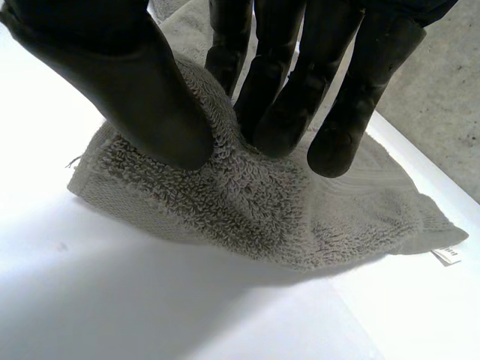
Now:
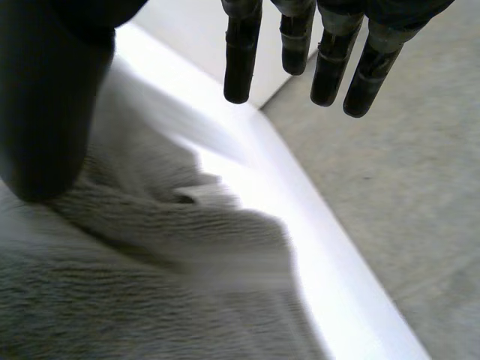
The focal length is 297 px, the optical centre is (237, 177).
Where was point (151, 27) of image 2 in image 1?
out of view
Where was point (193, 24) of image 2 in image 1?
out of view
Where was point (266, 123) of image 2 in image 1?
out of view
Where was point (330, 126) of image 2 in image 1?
out of view
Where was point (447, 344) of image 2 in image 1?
[404, 113]
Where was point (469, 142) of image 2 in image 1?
out of view
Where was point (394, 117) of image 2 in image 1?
out of view
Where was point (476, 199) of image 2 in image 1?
out of view
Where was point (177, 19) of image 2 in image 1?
out of view
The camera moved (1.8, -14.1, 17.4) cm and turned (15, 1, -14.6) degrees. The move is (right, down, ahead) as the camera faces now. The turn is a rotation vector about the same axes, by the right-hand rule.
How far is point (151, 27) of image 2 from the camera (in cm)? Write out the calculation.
Match in image 1: out of view, so can't triangulate
Estimated depth ~ 58.7 cm
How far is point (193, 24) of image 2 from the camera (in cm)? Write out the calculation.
Match in image 1: out of view, so can't triangulate
Estimated depth ~ 61.3 cm
